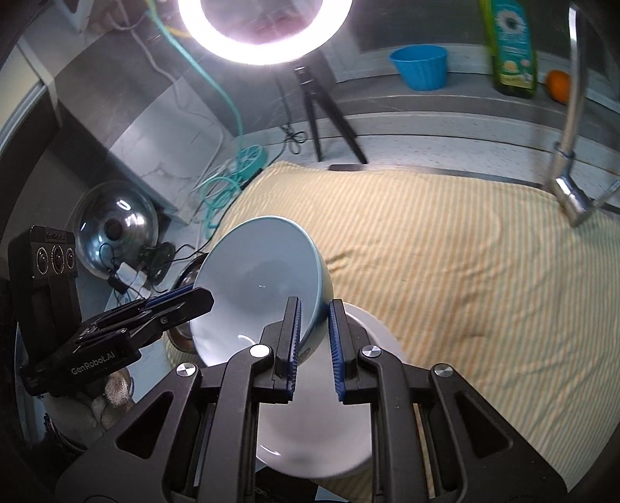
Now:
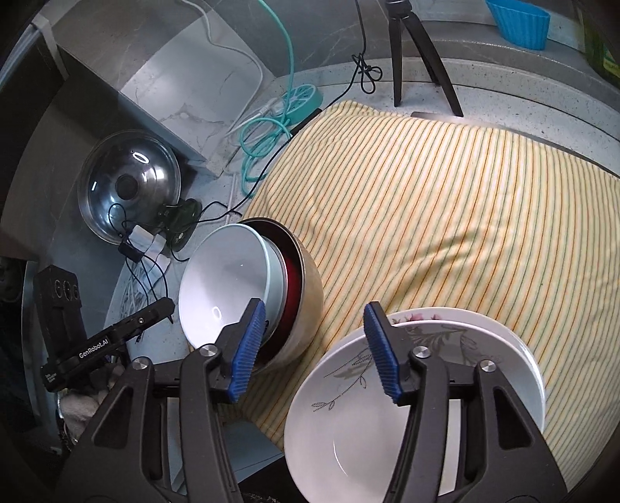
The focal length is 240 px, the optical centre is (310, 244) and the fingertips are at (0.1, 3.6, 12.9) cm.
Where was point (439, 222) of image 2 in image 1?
[325, 248]
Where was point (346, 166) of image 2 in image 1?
[274, 214]
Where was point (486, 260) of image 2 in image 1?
[357, 268]
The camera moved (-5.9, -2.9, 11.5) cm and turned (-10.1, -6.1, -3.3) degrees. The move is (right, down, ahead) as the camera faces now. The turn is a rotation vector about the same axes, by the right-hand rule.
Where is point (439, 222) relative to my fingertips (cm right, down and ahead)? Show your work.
Match in image 1: (325, 248)
Lens distortion: too large to triangulate
Depth by eye ≈ 19.0 cm
Right of the camera ≈ 11.4 cm
Down from the camera ≈ -2.0 cm
Offset = (right, down, depth) - fingertips = (11.4, -2.0, 19.0) - (0.1, 3.6, 12.9) = (11.3, -5.6, 6.1) cm
Between the fingers? no
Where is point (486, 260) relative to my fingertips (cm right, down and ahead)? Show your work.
Match in image 1: (357, 268)
Lens distortion: too large to triangulate
Depth by eye ≈ 15.6 cm
Right of the camera ≈ 14.3 cm
Down from the camera ≈ 1.3 cm
Offset = (right, down, depth) - fingertips = (14.3, 1.3, 15.6) - (0.1, 3.6, 12.9) = (14.2, -2.3, 2.7) cm
Between the fingers? no
